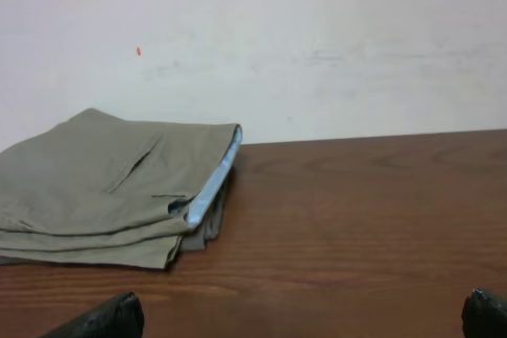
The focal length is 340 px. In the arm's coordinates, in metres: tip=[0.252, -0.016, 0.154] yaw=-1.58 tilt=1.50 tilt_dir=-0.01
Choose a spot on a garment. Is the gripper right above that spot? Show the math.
Garment: pixel (79, 196)
Spot straight below the gripper: below the picture
Offset right in the picture ≈ -0.274 m
Offset up in the picture ≈ 0.280 m
Picture right, in the arm's axes = (cos(yaw), sin(yaw)) = (cos(-1.58), sin(-1.58)) = (-0.009, -1.000)
Picture up, in the arm's axes = (-sin(yaw), cos(yaw)) = (1.000, -0.009)
Move = offset right × picture right + offset up × picture up = -0.274 × (-0.009, -1.000) + 0.280 × (1.000, -0.009) = (0.282, 0.271) m
Goal = tip + move = (0.252, -0.016) + (0.282, 0.271) = (0.534, 0.255) m
Length of the move = √(0.282² + 0.271²) = 0.391 m
Lined up (within 0.02 m)? 0.391 ≥ 0.02, so no
